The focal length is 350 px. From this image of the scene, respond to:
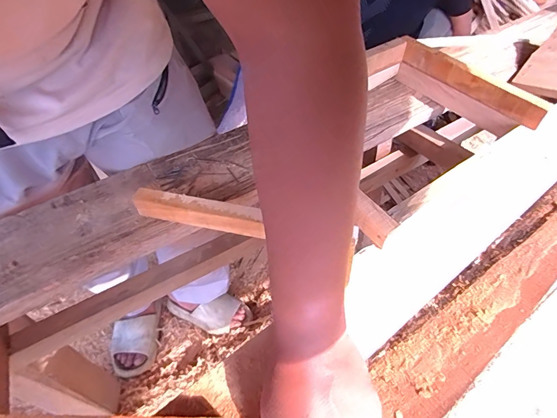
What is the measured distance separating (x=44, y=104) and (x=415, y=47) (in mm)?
602

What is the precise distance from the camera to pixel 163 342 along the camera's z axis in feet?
3.306

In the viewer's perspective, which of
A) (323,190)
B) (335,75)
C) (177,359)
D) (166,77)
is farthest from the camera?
(177,359)

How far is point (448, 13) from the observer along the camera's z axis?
1.465 metres

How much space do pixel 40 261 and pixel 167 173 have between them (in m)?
0.206

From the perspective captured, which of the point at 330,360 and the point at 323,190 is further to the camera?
the point at 330,360

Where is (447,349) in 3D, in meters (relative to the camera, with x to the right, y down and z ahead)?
(0.178, 0.147, 0.366)

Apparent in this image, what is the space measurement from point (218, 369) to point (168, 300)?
771 mm

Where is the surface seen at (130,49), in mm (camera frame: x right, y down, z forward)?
(-197, -212, 463)

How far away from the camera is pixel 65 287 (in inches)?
17.57

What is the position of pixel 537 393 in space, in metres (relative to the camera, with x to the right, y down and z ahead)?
(0.570, 0.405, 0.763)

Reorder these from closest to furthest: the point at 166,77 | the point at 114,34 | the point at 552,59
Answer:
the point at 114,34, the point at 166,77, the point at 552,59

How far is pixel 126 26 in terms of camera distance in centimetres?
44.9

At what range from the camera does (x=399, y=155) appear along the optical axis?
0.705 meters

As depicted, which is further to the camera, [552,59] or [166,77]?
[552,59]

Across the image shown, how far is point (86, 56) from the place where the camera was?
0.447 meters

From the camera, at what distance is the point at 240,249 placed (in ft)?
1.932

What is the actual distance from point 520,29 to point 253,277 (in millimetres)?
988

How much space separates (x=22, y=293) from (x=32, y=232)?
0.312 ft

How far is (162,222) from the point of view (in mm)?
489

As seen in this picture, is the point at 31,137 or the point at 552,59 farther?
the point at 552,59

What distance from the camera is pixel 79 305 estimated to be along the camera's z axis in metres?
0.523
